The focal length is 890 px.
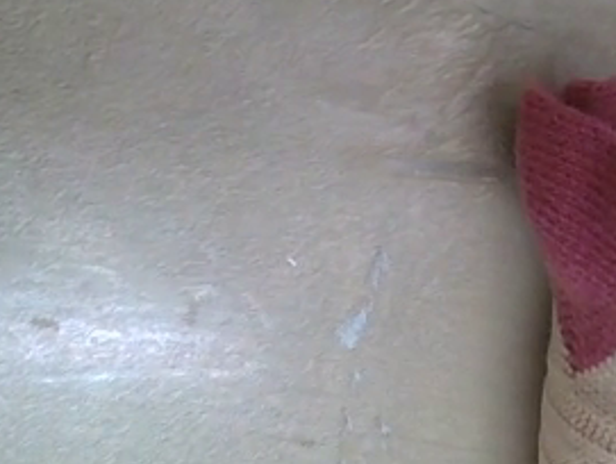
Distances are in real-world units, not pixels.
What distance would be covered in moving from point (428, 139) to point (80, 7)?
0.063 metres

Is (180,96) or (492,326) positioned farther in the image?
(492,326)

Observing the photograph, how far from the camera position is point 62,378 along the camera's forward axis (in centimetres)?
14.1

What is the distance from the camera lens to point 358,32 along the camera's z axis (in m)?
0.139

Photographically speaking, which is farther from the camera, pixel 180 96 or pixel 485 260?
pixel 485 260

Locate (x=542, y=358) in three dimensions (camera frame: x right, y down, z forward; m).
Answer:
(0.049, 0.026, 0.185)

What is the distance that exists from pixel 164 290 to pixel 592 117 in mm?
75

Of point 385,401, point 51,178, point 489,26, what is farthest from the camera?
point 385,401

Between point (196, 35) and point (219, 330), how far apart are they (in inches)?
1.95

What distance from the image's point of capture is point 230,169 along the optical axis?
13.9cm

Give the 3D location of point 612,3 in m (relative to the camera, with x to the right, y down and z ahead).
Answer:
(0.056, -0.042, 0.158)

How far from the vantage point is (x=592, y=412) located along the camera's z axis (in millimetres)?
158

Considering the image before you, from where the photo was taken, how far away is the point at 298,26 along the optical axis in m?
0.135

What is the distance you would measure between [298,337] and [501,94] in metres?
0.056

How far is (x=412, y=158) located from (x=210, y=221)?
37 mm

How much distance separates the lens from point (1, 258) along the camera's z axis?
0.130 metres

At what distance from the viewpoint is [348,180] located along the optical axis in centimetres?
14.9

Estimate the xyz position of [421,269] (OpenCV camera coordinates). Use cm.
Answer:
(2.1, 0.7, 16.3)

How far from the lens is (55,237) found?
132 millimetres

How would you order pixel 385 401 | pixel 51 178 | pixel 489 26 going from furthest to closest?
1. pixel 385 401
2. pixel 489 26
3. pixel 51 178

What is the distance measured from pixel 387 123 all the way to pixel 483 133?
20mm

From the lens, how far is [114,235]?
13.6 centimetres

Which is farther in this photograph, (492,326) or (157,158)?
(492,326)
